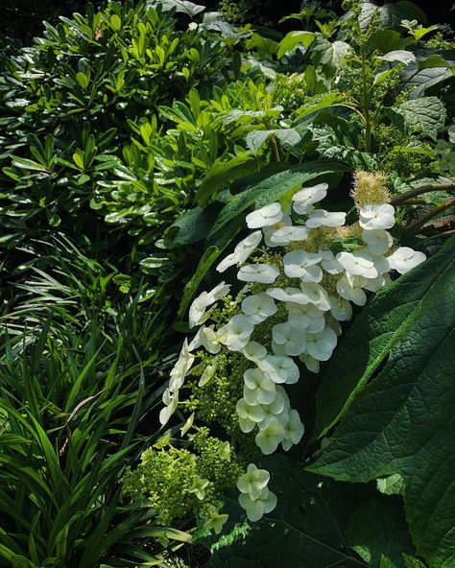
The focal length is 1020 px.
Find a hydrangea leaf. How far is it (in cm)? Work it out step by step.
Location: (273, 189)
Edges: (208, 235), (344, 165)
Size in pixels = √((344 - 208)² + (235 - 165)²) = 153 px
Physical size ≈ 11.5 cm
Depth = focal length × physical size / size in pixels = 1020 × 11.5 / 153 = 76.7 cm
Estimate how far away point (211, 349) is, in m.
0.705
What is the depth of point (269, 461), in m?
0.752
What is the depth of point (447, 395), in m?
0.619
